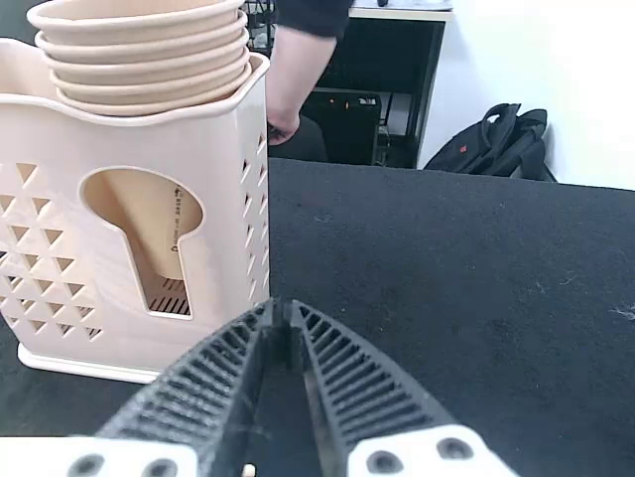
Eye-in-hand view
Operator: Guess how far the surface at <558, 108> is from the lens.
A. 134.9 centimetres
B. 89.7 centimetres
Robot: A.
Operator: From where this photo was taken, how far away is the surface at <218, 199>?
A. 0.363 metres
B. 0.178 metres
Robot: B.
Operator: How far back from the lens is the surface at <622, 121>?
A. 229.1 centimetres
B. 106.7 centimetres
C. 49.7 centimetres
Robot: B.
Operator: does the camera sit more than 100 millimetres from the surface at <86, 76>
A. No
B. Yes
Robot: B.
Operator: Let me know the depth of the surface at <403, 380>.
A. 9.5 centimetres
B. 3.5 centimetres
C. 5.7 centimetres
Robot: A.
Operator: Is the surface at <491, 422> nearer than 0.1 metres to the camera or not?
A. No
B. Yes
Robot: A.
